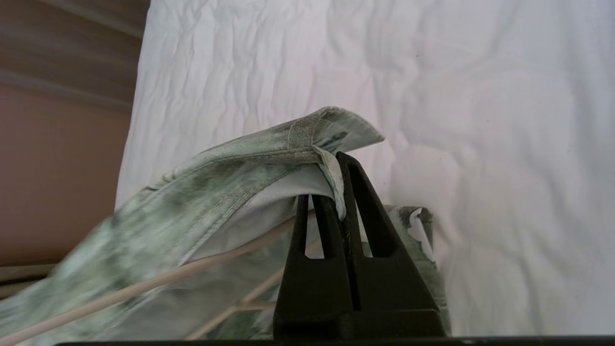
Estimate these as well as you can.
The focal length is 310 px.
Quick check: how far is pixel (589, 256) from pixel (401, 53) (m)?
0.190
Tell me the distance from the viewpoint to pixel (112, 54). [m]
1.310
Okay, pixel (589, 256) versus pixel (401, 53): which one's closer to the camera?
pixel (589, 256)
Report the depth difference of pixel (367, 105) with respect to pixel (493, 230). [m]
0.079
